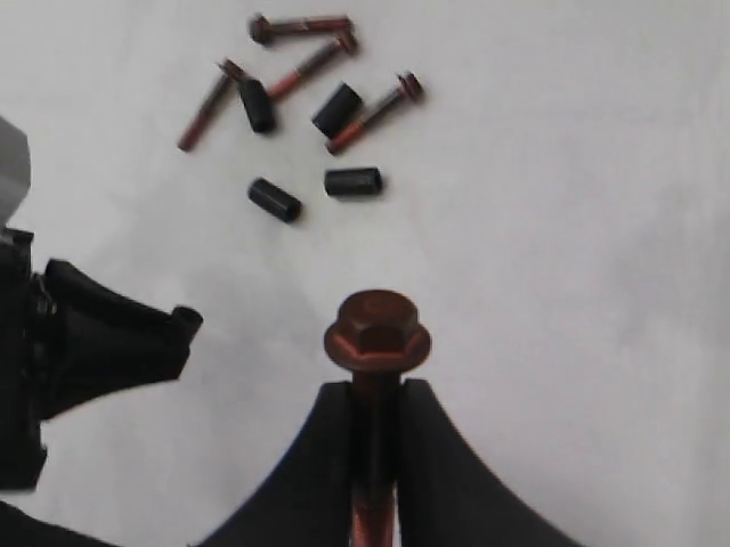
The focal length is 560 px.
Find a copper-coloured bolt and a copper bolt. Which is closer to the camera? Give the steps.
Copper-coloured bolt: pixel (262, 29), depth: about 40.0 cm
Copper bolt: pixel (376, 339), depth: about 9.3 cm
Depths: 9.3 < 40.0
Answer: copper bolt
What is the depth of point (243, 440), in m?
0.36
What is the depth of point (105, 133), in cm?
44.4
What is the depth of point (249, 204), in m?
0.39
